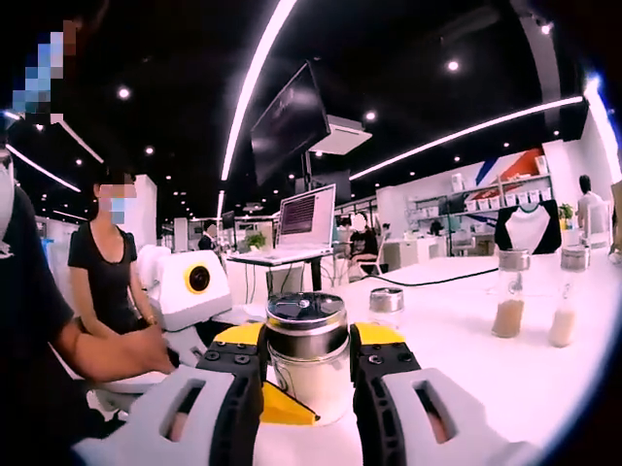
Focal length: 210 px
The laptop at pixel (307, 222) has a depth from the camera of 0.815 m.
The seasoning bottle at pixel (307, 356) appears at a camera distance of 0.088 m.
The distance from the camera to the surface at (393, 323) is 0.214 m.
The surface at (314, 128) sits 0.624 m from the camera.
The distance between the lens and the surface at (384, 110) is 2.866 m.
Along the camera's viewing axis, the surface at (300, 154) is 0.743 m out.
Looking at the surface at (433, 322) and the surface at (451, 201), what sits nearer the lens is the surface at (433, 322).
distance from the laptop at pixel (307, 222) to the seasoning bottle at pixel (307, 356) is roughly 0.734 m
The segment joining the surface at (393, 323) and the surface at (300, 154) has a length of 0.682 m.
